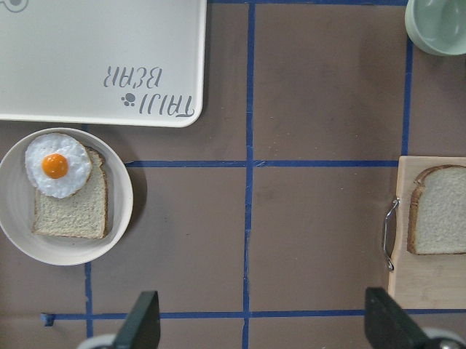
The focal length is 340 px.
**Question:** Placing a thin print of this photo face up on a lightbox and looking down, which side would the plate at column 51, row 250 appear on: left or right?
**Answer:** left

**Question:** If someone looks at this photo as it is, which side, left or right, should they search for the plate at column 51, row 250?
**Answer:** left

